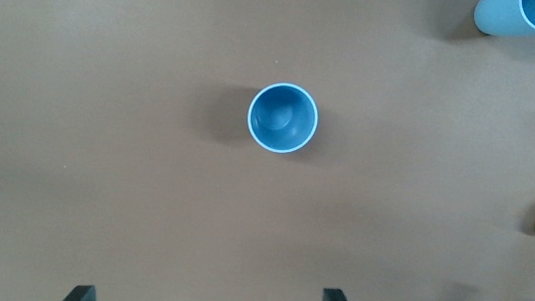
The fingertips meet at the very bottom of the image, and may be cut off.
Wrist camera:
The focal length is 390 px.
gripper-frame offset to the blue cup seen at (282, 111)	Right by 8 centimetres, up by 8 centimetres, forward by 38 centimetres.
